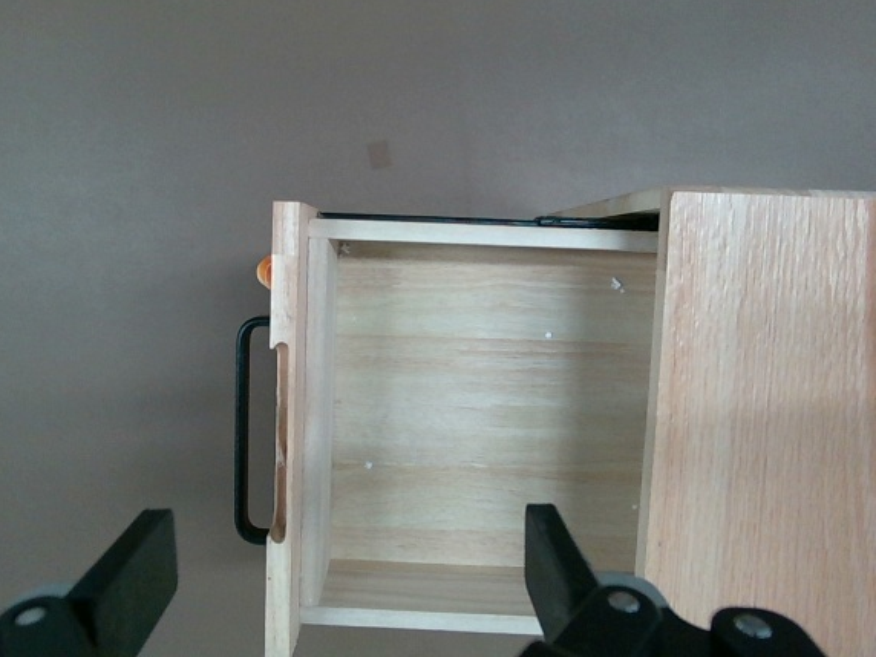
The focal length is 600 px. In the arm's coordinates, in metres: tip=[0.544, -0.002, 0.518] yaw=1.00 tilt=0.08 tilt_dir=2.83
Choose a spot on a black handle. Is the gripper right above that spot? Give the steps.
Black handle: pixel (251, 533)
Spot straight below the gripper: (381, 329)
Error right in the picture ≈ -0.095 m
Error up in the picture ≈ -0.141 m
Picture right, in the arm's axes = (cos(yaw), sin(yaw)) = (cos(1.00), sin(1.00)) = (0.540, 0.841)
Picture up, in the arm's axes = (-sin(yaw), cos(yaw)) = (-0.841, 0.540)
Move = error right × picture right + error up × picture up = -0.095 × (0.540, 0.841) + (-0.141) × (-0.841, 0.540) = (0.067, -0.156) m
New position = tip + move = (0.544, -0.002) + (0.067, -0.156) = (0.611, -0.158) m
Length of the move = √(0.067² + (-0.156)²) = 0.170 m
Lined up (within 0.02 m)? 0.170 ≥ 0.02, so no
